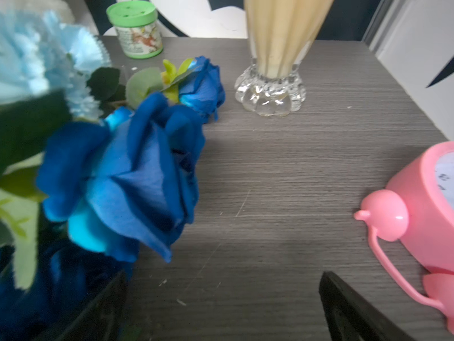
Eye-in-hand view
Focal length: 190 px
If the hand keeps moving straight where it points, how far until the fingertips are level with the pink alarm clock @ (x=443, y=206)? (Unit: cm) Digits only.
Answer:
3.7
Horizontal and vertical move so the jaws point at the deep-blue rose @ (x=116, y=179)? (Unit: cm)
Answer:
left 4.6, then up 5.2
By how much should the gripper move forward to bring its tips level with the green-lidded jar @ (x=131, y=16)? (Unit: cm) Digits only.
Answer:
26.8
